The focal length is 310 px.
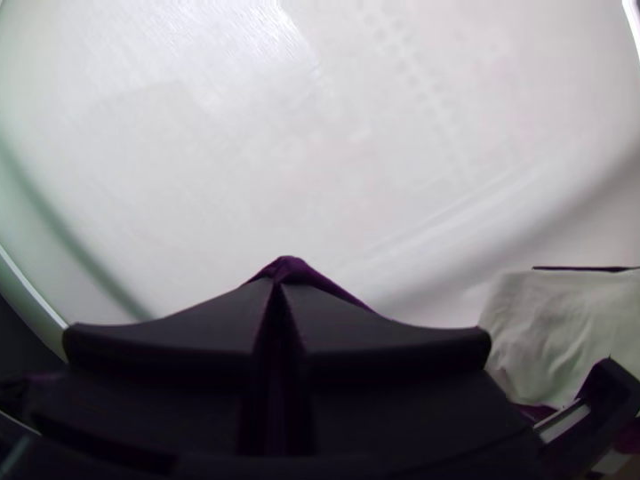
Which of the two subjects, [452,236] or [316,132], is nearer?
[316,132]

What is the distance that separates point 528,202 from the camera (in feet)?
1.474

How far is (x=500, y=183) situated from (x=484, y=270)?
0.573 feet

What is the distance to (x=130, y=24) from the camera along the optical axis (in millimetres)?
314

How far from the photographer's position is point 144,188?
19.16 inches

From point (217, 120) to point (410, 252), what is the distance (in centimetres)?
38.3

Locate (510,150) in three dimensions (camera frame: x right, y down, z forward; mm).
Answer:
(310, -129, 404)

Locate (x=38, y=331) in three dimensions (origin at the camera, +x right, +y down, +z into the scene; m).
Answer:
(-1.352, 0.522, 0.981)

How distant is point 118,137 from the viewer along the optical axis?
43.0cm

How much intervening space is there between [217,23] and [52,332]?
1405 mm

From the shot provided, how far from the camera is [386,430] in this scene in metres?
0.034

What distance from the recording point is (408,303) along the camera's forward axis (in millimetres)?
588

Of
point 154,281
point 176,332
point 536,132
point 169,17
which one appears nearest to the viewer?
point 176,332

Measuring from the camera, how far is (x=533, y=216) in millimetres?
462

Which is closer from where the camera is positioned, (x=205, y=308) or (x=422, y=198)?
(x=205, y=308)

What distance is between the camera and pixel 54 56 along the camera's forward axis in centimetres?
33.0

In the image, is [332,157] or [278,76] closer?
[278,76]

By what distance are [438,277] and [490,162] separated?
0.231 meters

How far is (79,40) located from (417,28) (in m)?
0.556

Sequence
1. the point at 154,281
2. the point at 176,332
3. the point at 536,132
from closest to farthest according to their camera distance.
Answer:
the point at 176,332, the point at 536,132, the point at 154,281

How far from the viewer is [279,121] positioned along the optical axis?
40.6 centimetres

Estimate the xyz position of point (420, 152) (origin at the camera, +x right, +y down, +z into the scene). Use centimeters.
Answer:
(15.1, -12.4, 41.9)

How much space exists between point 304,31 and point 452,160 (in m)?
0.282
